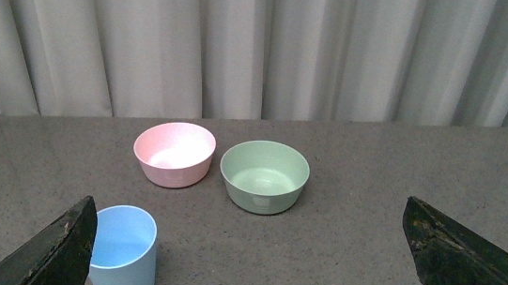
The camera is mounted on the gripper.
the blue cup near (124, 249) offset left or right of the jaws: Left: 10.4 cm.
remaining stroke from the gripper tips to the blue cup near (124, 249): 20.6 cm.
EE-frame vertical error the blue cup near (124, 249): Down: 25.4 cm.
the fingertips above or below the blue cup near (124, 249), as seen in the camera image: Above.
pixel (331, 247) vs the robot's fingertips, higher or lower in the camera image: Lower.
